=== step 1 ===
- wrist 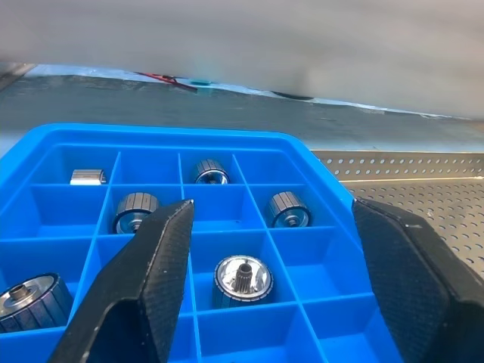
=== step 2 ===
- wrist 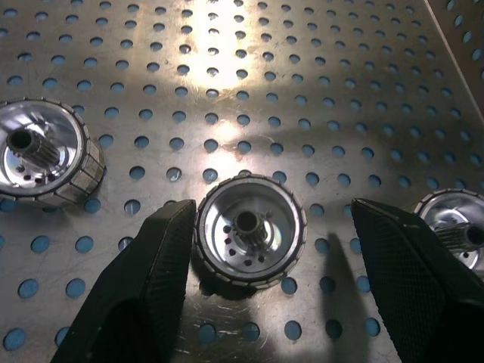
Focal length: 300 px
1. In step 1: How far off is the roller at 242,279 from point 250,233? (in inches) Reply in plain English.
Measured point to point, point 250,233 and the roller at 242,279 are 1.4 inches apart.
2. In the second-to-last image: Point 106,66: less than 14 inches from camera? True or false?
false
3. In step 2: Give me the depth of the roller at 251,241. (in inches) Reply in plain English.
Along the camera's viewing axis, the roller at 251,241 is 3.8 inches out.
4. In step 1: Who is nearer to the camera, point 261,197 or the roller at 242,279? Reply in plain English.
Comparing point 261,197 with the roller at 242,279, the nearer to the camera is the roller at 242,279.
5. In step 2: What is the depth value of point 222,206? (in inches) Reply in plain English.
The depth of point 222,206 is 4.0 inches.
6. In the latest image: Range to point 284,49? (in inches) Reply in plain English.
The z-distance from the camera to point 284,49 is 6.5 inches.
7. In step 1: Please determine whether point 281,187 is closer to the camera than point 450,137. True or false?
true
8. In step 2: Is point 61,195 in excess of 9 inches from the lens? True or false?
false
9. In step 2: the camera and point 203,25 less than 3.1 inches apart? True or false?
false
